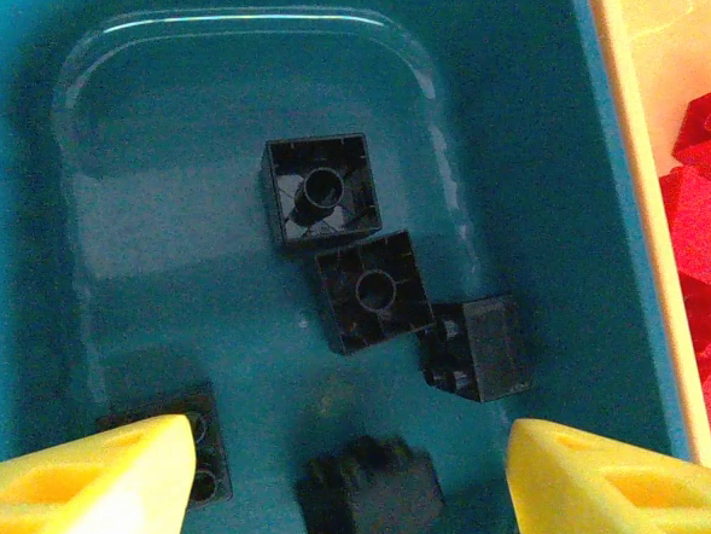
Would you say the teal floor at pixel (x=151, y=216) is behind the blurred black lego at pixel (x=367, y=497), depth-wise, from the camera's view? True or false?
True

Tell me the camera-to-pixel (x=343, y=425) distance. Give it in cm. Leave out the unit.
16.3

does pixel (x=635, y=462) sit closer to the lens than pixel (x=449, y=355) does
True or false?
True

